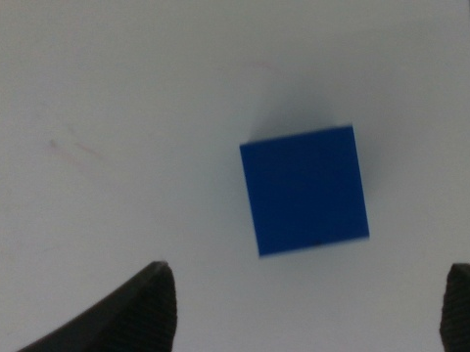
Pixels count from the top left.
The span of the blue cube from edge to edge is 49 millimetres.
